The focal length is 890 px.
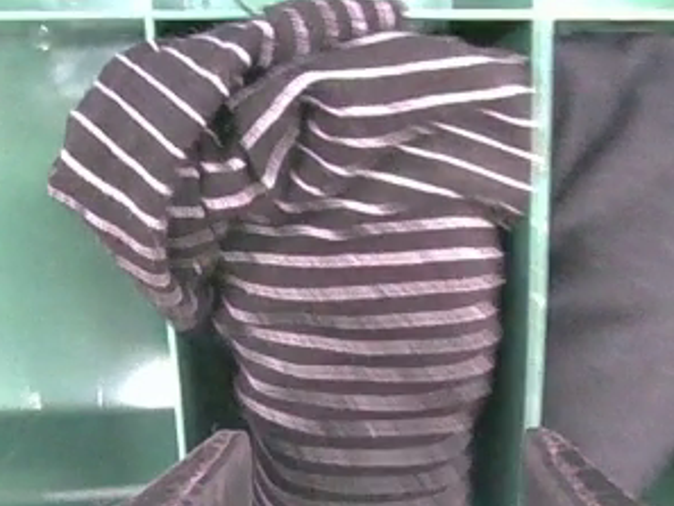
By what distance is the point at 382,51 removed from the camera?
0.453ft

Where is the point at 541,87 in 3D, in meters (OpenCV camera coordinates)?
(0.032, -0.026, 0.141)

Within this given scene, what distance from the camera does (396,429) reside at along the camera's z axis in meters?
0.15

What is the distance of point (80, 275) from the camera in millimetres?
205

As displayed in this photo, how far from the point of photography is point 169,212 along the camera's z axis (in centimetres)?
13.7

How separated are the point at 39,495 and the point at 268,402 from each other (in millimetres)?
96

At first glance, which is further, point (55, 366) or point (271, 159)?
point (55, 366)

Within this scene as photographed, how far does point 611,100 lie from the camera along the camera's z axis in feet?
0.47

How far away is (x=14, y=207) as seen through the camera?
0.657ft

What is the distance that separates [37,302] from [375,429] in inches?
3.73

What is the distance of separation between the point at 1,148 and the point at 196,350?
7.5 cm

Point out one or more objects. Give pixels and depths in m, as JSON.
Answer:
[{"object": "green tray", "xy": [7, 239], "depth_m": 0.202}, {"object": "underwear", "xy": [348, 352], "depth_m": 0.148}, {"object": "dark rolled garment", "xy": [666, 239], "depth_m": 0.147}]

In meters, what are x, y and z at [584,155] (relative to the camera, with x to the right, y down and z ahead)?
(0.041, -0.016, 0.146)

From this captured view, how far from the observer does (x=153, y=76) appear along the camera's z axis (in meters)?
0.14

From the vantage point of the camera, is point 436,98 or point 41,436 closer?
point 436,98

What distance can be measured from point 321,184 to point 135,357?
0.295 feet

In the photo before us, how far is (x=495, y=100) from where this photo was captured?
0.14m
